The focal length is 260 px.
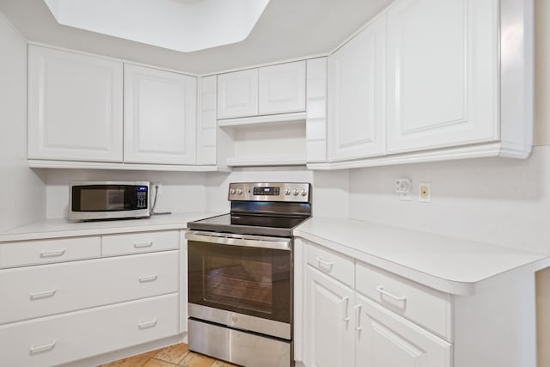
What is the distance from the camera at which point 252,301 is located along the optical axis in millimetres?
1595

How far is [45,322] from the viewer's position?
1.47 meters

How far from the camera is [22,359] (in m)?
1.42

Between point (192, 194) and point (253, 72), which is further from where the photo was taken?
point (192, 194)

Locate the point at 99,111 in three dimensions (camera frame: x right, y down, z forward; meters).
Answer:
(-1.23, -0.51, 1.83)

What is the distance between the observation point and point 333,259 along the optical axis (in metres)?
1.22

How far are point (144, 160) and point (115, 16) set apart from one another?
3.04ft

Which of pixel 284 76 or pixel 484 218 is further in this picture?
pixel 284 76

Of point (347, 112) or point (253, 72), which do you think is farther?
point (253, 72)

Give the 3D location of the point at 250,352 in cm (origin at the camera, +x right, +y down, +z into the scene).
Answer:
(-15, 103, 159)

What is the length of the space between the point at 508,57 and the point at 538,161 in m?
0.38

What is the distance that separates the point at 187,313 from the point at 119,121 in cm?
145

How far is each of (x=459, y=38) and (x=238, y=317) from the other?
1.76m

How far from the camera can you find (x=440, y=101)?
1.03 m

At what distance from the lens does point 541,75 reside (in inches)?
36.6

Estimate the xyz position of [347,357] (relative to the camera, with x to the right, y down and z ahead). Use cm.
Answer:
(31, 75, 113)

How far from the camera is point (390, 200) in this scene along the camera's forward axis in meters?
1.60

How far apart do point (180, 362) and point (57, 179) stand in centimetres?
161

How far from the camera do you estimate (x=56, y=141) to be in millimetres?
1726

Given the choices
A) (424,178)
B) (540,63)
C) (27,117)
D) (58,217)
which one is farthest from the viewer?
(58,217)

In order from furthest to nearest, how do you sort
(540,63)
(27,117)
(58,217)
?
(58,217) → (27,117) → (540,63)

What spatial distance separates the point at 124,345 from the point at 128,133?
1429mm

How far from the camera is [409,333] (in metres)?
0.82
